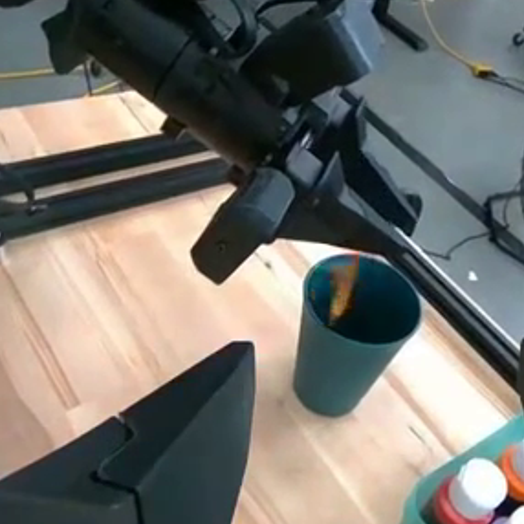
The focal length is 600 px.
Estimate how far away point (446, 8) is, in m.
3.680
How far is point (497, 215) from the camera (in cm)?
218.0
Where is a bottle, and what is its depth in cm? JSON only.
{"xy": [466, 499], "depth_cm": 32.2}
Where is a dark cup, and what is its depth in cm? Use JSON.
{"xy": [349, 349], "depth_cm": 37.1}
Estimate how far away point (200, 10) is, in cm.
27.9
